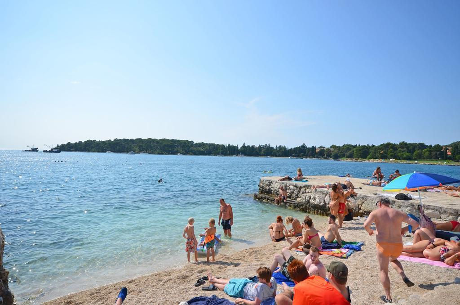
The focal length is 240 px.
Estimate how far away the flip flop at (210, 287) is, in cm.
549.6
